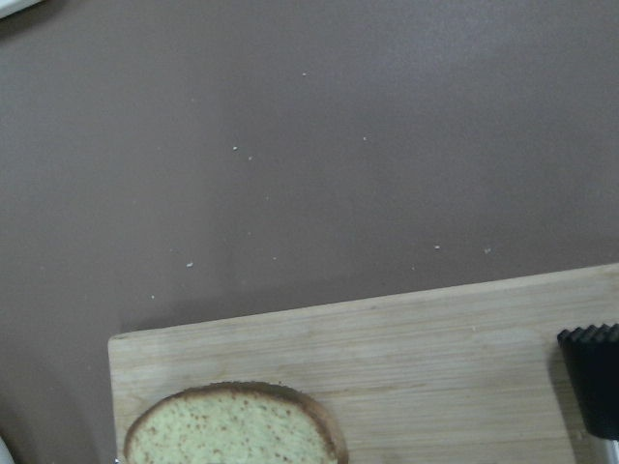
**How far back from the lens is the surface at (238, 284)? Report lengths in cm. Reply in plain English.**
The estimated depth of the surface at (238, 284) from the camera is 24.4 cm.

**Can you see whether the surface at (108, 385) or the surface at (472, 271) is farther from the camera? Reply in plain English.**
Comparing the surface at (108, 385) with the surface at (472, 271), the object at greater depth is the surface at (108, 385).

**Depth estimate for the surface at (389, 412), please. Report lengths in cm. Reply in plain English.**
Measured from the camera, the surface at (389, 412) is 20.0 cm away.

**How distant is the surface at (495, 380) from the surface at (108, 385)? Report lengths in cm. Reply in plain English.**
A string stretched from the surface at (108, 385) to the surface at (495, 380) would measure 20.9 cm.

